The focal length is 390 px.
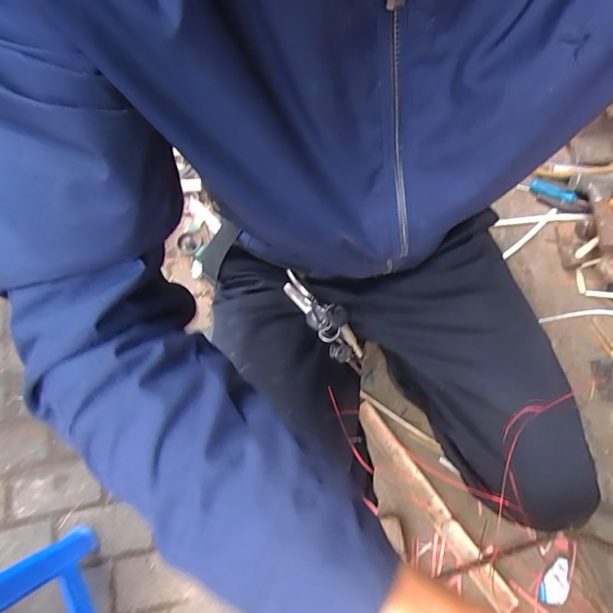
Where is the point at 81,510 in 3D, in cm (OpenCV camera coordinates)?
(-58.8, 53.3, 101.6)

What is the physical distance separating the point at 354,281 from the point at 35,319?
14.16 inches

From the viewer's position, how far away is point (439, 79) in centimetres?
21.2

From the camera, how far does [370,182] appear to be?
25.1 centimetres

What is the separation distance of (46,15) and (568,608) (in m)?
1.058

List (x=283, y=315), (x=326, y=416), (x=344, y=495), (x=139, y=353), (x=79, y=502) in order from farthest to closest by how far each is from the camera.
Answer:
(x=79, y=502) > (x=283, y=315) > (x=326, y=416) > (x=139, y=353) > (x=344, y=495)

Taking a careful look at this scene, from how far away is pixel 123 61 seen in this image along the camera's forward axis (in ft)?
0.552

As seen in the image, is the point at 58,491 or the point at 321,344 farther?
the point at 58,491

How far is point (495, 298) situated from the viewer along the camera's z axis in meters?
0.500

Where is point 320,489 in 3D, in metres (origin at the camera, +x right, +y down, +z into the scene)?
(0.006, 0.077, 0.164)

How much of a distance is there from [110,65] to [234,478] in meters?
0.184

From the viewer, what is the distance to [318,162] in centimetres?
23.1

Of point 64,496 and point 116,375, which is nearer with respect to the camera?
point 116,375

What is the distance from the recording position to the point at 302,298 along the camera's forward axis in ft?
1.612

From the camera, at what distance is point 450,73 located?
0.688 feet

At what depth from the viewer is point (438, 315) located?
47.2 cm

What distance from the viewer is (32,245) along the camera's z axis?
7.28 inches

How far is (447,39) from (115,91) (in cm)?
16.3

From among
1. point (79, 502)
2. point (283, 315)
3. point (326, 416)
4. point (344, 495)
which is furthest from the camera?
point (79, 502)

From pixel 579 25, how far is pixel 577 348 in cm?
70.7

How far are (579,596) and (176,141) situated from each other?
996mm

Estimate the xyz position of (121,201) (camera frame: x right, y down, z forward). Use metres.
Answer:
(-0.088, -0.050, 0.185)

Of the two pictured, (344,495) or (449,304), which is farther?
(449,304)
